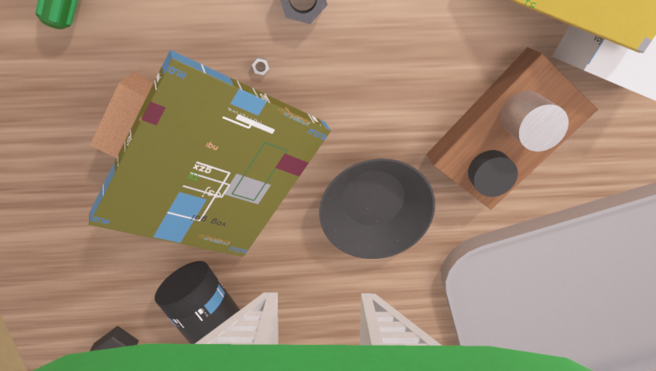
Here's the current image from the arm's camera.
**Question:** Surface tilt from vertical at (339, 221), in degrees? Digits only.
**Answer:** 42

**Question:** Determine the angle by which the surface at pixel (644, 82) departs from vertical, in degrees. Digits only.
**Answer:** 90

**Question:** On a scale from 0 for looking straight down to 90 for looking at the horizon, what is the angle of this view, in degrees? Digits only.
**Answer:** 28

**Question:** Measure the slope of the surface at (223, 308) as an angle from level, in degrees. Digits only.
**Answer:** 65

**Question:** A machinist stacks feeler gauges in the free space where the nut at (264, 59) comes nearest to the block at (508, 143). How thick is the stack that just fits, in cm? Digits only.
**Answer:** 13

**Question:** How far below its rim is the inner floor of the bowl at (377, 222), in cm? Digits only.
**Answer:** 2

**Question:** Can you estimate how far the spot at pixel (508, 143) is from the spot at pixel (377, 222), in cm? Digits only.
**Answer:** 11

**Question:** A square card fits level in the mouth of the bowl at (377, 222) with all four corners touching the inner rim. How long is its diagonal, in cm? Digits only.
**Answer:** 8

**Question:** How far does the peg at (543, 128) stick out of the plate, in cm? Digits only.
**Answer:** 3

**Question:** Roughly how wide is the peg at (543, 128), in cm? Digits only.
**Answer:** 3

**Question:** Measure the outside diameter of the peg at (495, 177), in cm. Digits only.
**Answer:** 3

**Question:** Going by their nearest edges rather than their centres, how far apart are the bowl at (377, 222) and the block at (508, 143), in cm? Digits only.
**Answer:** 1

